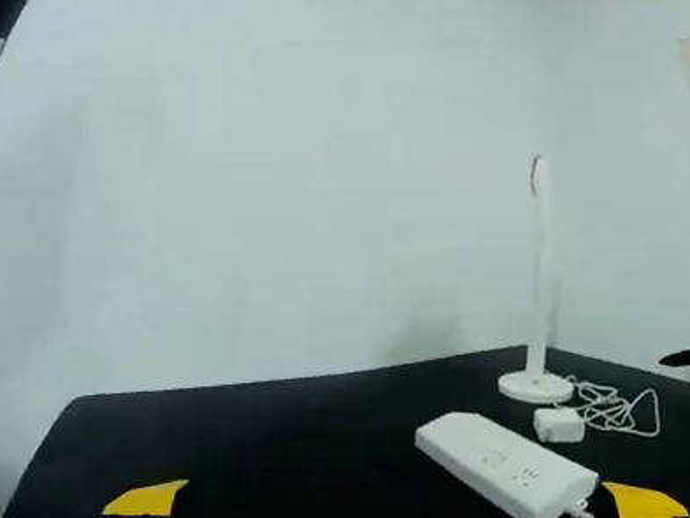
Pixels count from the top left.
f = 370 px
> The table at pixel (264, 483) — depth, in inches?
About 13 in
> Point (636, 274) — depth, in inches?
About 29 in
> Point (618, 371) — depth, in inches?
About 27 in
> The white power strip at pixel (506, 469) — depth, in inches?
About 12 in
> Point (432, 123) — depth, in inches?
About 33 in
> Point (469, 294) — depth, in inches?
About 35 in
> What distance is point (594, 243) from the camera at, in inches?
About 34 in
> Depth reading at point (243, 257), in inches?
About 26 in
